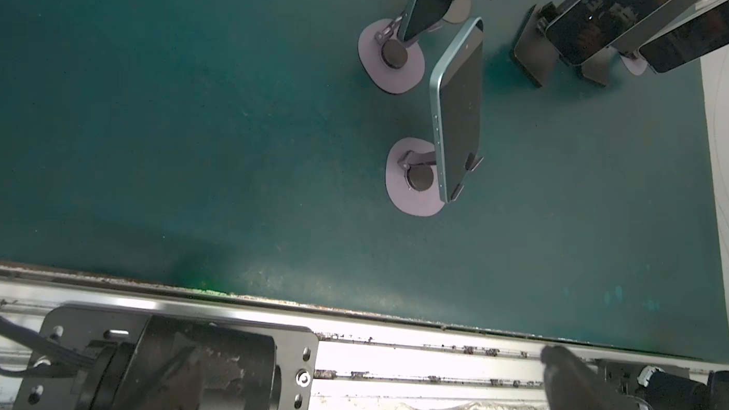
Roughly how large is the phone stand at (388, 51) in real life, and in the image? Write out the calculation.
Actual size ~ 8.2 cm
Edges: (371, 24), (411, 87)
Size in the image = sqrt((411 - 371)**2 + (87 - 24)**2) = 75 px
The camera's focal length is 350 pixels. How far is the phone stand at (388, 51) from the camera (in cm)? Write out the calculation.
Depth = focal length * actual size / size in the image = 350 * 8.2 / 75 = 38.3 cm
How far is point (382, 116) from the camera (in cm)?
39.1
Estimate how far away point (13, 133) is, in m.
0.256
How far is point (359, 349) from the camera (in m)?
0.338
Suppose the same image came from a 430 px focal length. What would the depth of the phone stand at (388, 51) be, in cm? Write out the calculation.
Depth = focal length * actual size / size in the image = 430 * 8.2 / 75 = 47.0 cm
